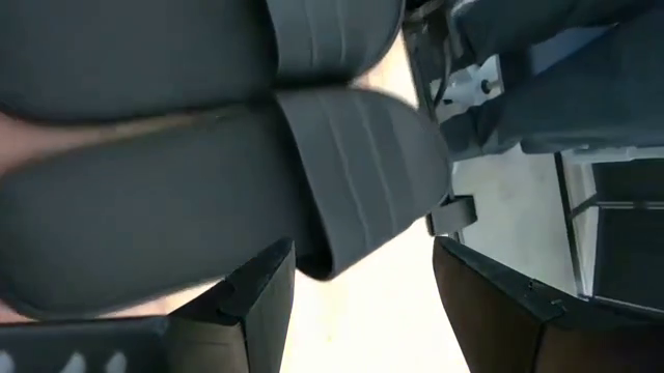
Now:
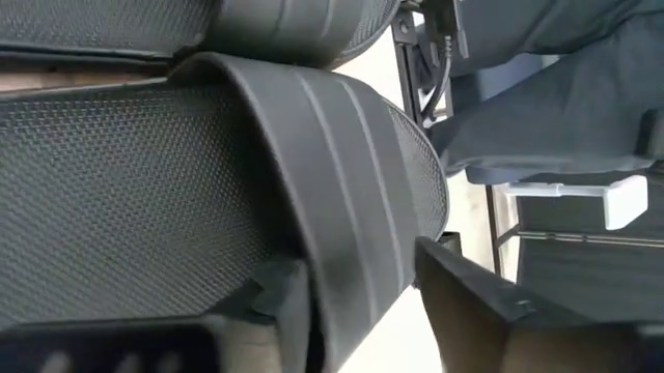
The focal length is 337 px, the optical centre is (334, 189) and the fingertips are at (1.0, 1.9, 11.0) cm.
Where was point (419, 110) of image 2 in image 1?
[431, 102]
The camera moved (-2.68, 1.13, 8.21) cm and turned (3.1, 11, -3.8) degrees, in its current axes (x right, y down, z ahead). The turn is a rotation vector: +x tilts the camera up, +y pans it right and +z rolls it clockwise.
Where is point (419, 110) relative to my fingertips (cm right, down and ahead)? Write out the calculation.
Same point in image 1: (431, 102)
Lens distortion: small
Corrected for the turn = (431, 102) rotated by (-3.1, -11, 3.8) degrees = (368, 128)
Shift in x = 368 - 419 = -51 px
Pixels from centre = 368 - 334 = 34 px
Depth = (focal length * move right - pixels from centre * move ahead) / shift = (337 * (-2.68) - 34 * 8.21) / (-51) = (-903.16 - 279.14) / (-51) = -1182.3 / (-51) = 23.2 cm
Right of the camera = (x - centre x) * depth / focal length = (419 - 334) * 23.2 / 337 = 5.9 cm
Down from the camera = (y - centre y) * depth / focal length = (110 - 189) * 23.2 / 337 = -5.4 cm
From the fingertips = (right, down, depth) - fingertips = (5.9, -5.4, 23.2) - (1.0, 1.9, 11.0) = (4.9, -7.3, 12.2) cm
Between the fingers? no
